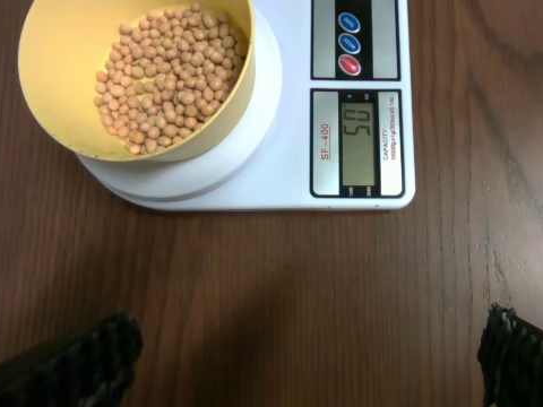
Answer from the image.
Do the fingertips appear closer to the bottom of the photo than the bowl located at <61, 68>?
Yes.
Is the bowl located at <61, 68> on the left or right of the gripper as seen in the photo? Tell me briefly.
Easy: left.
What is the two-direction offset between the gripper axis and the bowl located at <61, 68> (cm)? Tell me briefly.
Shift 13.3 centimetres left and 5.2 centimetres up.
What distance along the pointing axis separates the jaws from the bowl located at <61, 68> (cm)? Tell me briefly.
13.5 centimetres more.
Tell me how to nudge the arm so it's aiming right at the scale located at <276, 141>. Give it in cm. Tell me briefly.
Roughly 2.1 centimetres left and 0.9 centimetres up.
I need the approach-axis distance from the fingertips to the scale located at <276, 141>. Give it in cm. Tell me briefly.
Approx. 14.2 centimetres.
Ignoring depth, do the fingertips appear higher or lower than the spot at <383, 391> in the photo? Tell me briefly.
In the photo, the fingertips appear higher than the spot at <383, 391>.
